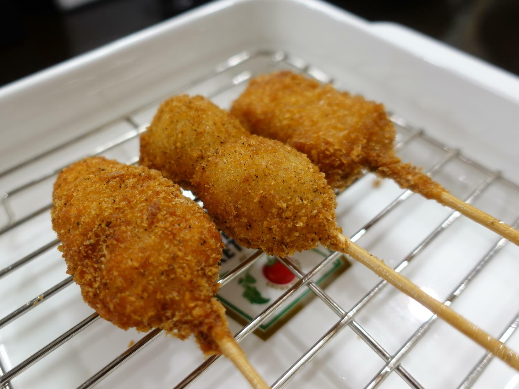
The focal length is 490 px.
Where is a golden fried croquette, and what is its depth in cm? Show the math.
Position in the image: (327, 130)
Opposite edges: (246, 88), (442, 188)
Apparent size = √((442 − 246)² + (188 − 88)²) = 220 px
Real size ≈ 7.0 cm
Distance = focal length × real size ÷ apparent size = 490 × 7.0 ÷ 220 = 15.6 cm
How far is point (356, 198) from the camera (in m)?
0.174
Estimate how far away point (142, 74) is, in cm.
20.2
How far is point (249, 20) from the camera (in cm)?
21.8
